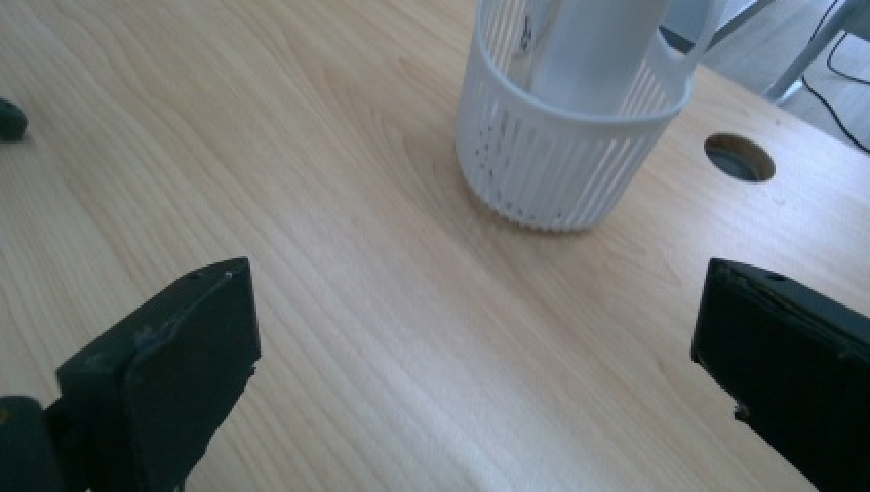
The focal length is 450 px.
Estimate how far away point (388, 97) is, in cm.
32.0
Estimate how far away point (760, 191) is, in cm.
29.9
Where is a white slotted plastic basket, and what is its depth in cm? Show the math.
Position in the image: (550, 158)
Edge pixels: (460, 107), (664, 128)
Apparent size = √((664 - 460)² + (128 - 107)²) = 205 px
Real size ≈ 10.1 cm
Depth = focal length · real size / apparent size = 450 · 10.1 / 205 = 22.2 cm
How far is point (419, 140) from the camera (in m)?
0.298
